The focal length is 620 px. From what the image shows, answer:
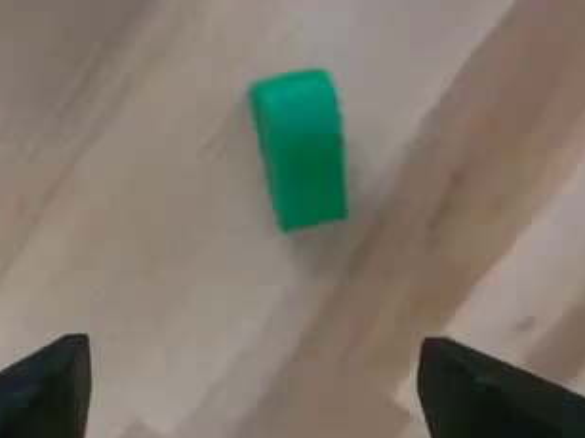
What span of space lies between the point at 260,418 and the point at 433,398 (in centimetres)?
8.3

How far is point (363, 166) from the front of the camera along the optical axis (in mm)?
175

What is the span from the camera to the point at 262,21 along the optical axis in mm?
166

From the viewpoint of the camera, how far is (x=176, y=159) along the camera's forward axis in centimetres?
16.4

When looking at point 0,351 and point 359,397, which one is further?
point 359,397

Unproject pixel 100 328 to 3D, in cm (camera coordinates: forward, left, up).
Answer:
(16.3, 5.3, -3.0)

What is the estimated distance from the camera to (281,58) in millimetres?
168

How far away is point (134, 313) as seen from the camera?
16.4 cm

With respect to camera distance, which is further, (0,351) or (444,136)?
(444,136)

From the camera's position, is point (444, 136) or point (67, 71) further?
point (444, 136)

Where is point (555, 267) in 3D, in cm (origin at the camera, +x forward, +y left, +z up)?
(19.0, -7.5, -1.4)

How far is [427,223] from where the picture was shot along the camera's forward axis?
0.18 metres

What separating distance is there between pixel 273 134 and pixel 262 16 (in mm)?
38

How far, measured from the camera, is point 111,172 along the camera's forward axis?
160 mm

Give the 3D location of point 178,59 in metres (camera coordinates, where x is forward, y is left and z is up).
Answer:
(0.162, 0.030, 0.041)

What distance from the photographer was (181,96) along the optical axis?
0.534 ft

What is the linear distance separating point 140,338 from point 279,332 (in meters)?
0.04

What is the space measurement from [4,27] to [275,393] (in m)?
0.12

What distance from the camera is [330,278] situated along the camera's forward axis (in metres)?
0.17

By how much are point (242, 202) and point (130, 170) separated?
0.103 ft

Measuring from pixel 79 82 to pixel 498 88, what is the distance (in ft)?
0.37
